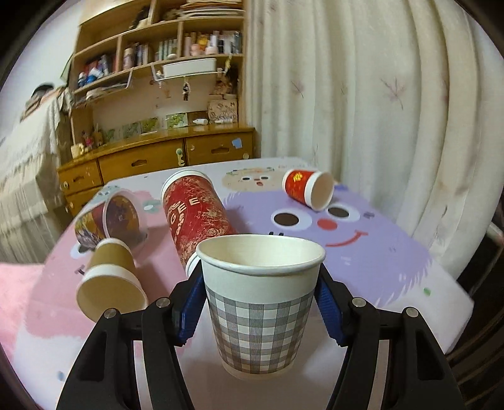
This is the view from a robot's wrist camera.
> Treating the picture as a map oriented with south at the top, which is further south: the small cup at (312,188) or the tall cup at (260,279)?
the small cup
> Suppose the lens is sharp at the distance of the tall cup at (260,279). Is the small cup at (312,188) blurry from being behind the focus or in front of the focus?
behind the focus
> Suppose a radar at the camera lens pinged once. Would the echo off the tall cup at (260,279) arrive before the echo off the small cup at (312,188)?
yes
